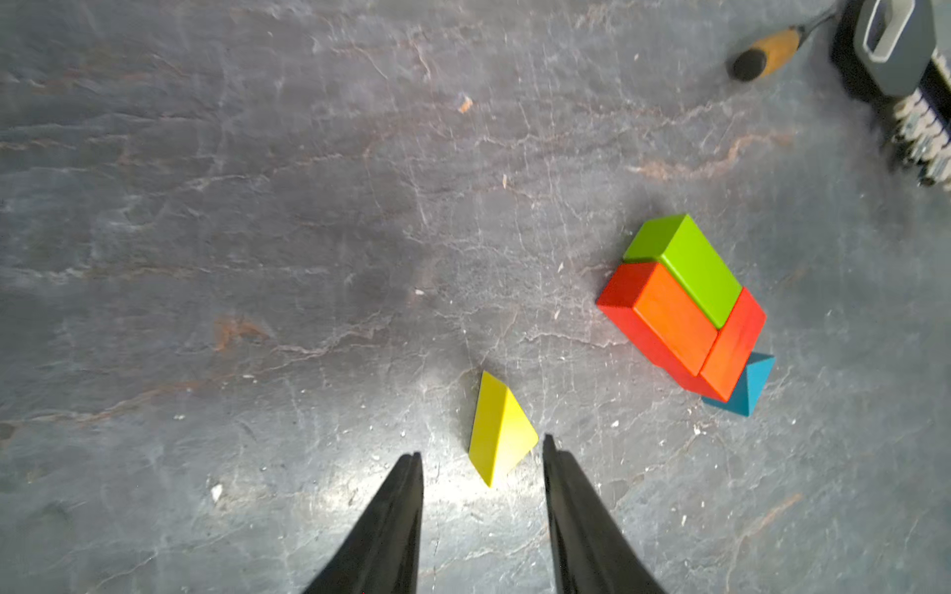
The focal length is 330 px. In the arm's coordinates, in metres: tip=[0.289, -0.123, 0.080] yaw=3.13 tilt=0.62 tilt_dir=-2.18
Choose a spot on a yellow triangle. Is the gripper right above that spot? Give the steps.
Yellow triangle: at (501, 431)
Going straight down, the gripper lands at: (426, 406)
Offset right in the image ≈ 0.028 m
Offset up in the image ≈ -0.007 m
Image right, in the arm's axes = (cos(yaw), sin(yaw)) = (cos(3.13), sin(3.13)) = (-1.000, 0.012)
Image up, in the arm's axes = (-sin(yaw), cos(yaw)) = (-0.012, -1.000)
Move = offset right · image right + offset up · image up = 0.028 · (-1.000, 0.012) + (-0.007) · (-0.012, -1.000) = (-0.028, 0.007) m
Goal = tip + move = (0.289, -0.123) + (-0.028, 0.007) = (0.261, -0.116) m
Length of the move = √((-0.028)² + 0.007²) = 0.029 m
Lined up (within 0.02 m)? 0.029 ≥ 0.02, so no
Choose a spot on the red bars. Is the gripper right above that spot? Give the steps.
Red bars: at (669, 330)
Going straight down, the gripper lands at: (426, 406)
Offset right in the image ≈ 0.124 m
Offset up in the image ≈ 0.032 m
Image right, in the arm's axes = (cos(yaw), sin(yaw)) = (cos(3.13), sin(3.13)) = (-1.000, 0.012)
Image up, in the arm's axes = (-sin(yaw), cos(yaw)) = (-0.012, -1.000)
Move = offset right · image right + offset up · image up = 0.124 · (-1.000, 0.012) + 0.032 · (-0.012, -1.000) = (-0.124, -0.031) m
Goal = tip + move = (0.289, -0.123) + (-0.124, -0.031) = (0.165, -0.154) m
Length of the move = √((-0.124)² + (-0.031)²) = 0.128 m
Lined up (within 0.02 m)? 0.128 ≥ 0.02, so no
